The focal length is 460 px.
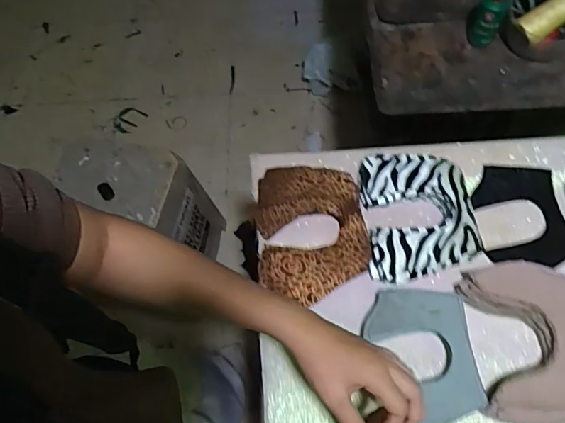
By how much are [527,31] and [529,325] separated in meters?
0.429

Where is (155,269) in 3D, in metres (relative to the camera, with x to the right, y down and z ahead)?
(-0.106, 0.049, 0.394)

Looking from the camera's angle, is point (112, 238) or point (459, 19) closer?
point (112, 238)

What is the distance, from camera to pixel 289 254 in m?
0.576

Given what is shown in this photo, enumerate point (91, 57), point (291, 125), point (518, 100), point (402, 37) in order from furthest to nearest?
point (91, 57), point (291, 125), point (402, 37), point (518, 100)

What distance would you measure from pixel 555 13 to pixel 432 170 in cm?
31.8

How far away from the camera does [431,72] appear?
719 millimetres

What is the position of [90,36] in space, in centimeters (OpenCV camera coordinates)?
(-72.2, -66.0, 183.3)

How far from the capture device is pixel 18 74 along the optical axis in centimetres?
173.0

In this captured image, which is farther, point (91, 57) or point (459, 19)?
point (91, 57)

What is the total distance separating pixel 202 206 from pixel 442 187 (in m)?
0.737

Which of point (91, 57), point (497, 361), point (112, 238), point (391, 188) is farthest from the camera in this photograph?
point (91, 57)

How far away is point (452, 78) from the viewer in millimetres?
709

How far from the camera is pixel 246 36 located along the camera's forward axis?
72.63 inches

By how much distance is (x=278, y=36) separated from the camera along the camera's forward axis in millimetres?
1817

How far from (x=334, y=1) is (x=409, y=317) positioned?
57.22 inches

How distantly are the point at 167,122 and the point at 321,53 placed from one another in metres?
0.565

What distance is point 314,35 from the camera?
178.7 cm

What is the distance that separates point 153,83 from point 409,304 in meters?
1.438

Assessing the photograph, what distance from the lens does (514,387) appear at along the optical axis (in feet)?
1.547

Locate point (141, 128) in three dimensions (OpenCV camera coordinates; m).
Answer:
(-0.472, -0.277, 1.608)

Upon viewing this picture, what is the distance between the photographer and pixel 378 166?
597 mm

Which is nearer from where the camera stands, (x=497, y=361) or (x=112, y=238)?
(x=112, y=238)
